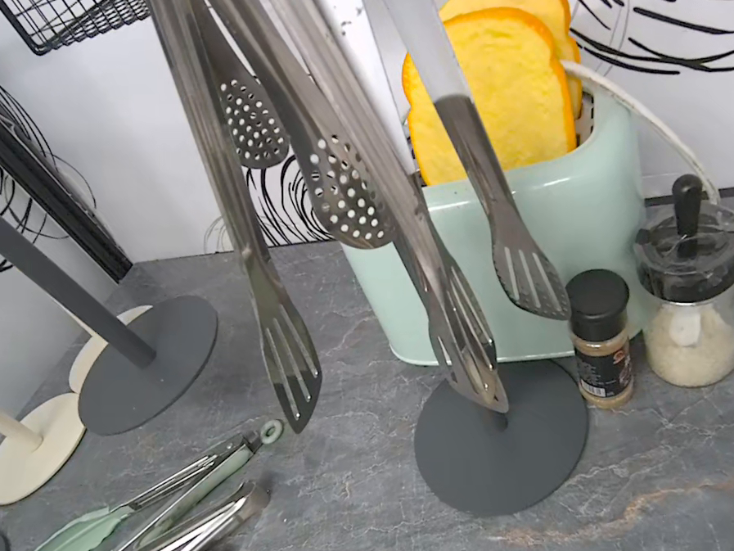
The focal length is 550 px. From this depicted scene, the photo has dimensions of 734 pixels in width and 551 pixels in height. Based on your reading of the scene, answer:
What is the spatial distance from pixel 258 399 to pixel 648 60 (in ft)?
1.55

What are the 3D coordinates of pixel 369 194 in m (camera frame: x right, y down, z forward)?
(0.003, -0.031, 0.241)

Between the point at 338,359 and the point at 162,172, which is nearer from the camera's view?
the point at 338,359

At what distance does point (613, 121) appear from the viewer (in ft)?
1.14

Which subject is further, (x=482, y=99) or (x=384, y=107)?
(x=482, y=99)

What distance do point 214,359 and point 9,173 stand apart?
44.6 centimetres

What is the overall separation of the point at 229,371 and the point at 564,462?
15.30 inches

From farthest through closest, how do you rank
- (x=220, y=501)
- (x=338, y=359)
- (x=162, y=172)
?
(x=162, y=172) → (x=338, y=359) → (x=220, y=501)

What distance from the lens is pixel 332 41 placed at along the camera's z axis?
0.19m

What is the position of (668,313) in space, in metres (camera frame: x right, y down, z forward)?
(0.197, 0.023, 0.337)

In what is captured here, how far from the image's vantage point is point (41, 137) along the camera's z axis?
2.839 feet

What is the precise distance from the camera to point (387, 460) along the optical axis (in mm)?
446

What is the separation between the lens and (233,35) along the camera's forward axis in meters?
0.21

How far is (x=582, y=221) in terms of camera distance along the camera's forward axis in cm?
34.6

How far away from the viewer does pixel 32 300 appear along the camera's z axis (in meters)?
0.87

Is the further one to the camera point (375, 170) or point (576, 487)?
point (576, 487)

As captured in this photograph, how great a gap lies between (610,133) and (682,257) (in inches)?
3.32

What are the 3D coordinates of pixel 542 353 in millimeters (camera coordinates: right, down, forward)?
(140, 58, 418)

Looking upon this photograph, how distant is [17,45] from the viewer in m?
0.76

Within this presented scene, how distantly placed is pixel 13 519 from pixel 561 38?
68.7 cm

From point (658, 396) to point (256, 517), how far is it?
343 mm

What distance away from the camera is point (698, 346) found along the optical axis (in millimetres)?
344

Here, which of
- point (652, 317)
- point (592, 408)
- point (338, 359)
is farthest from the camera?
point (338, 359)
